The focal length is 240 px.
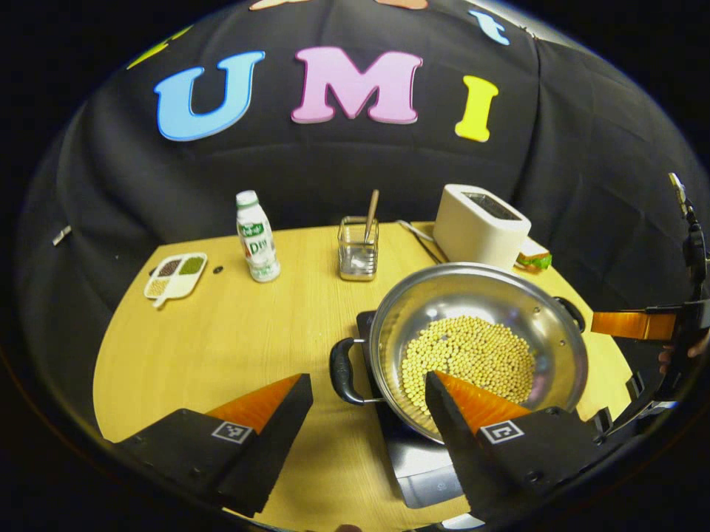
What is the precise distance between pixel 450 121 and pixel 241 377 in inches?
37.16

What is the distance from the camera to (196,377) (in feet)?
0.925

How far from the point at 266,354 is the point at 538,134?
128.5cm

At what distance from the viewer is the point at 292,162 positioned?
1.971 ft

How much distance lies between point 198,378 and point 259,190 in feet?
1.888

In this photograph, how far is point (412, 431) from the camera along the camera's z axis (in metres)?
0.192

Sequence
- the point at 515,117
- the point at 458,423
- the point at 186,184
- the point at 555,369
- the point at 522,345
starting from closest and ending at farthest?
1. the point at 458,423
2. the point at 555,369
3. the point at 522,345
4. the point at 186,184
5. the point at 515,117

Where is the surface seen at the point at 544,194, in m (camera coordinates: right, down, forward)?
(0.865, -0.383, 0.781)

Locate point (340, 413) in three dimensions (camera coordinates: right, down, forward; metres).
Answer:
(-0.022, 0.220, 0.255)

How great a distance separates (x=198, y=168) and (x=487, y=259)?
783mm

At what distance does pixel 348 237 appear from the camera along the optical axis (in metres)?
0.487

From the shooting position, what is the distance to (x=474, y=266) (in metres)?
0.294

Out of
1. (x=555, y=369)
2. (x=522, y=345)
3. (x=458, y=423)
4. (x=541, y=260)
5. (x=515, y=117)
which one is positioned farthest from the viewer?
(x=515, y=117)

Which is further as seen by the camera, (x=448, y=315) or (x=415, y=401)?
(x=448, y=315)

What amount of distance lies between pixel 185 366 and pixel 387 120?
0.835 meters

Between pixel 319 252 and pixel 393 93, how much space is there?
1.895 feet

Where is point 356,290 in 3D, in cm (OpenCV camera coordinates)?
(0.3, 5.3, 46.1)

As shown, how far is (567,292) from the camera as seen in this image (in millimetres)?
403

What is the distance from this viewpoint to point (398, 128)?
598 millimetres

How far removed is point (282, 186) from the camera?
64.0 centimetres

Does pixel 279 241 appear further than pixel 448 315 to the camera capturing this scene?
Yes

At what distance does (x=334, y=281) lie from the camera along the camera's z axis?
48.3 centimetres

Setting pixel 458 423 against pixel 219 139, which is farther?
pixel 219 139
